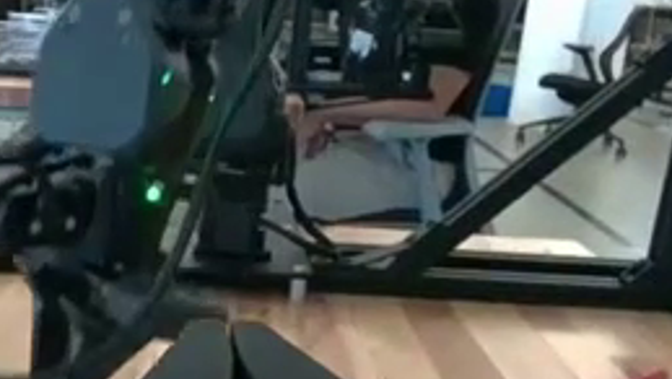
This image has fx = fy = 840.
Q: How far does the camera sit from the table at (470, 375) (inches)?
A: The table at (470, 375) sits about 22.9 inches away.
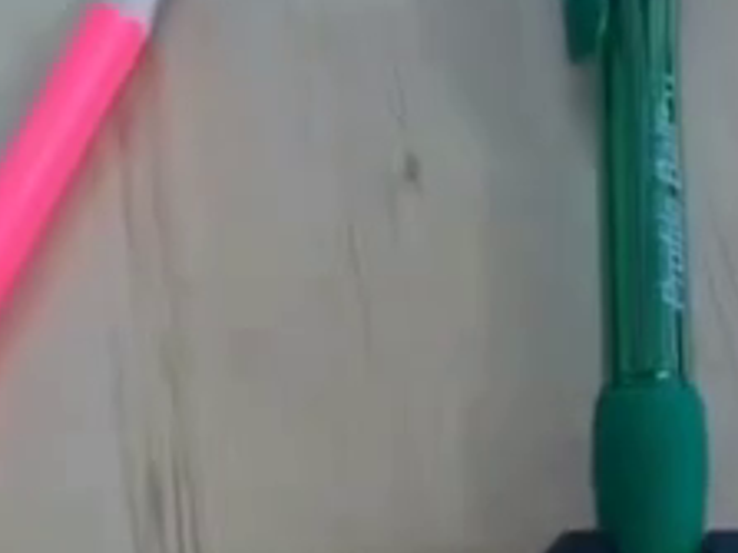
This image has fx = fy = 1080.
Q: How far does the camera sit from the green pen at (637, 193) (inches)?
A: The green pen at (637, 193) sits about 4.2 inches away.
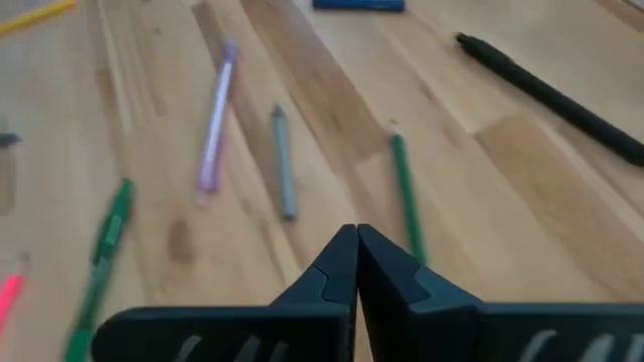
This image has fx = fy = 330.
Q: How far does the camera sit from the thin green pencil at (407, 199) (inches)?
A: The thin green pencil at (407, 199) sits about 7.6 inches away.
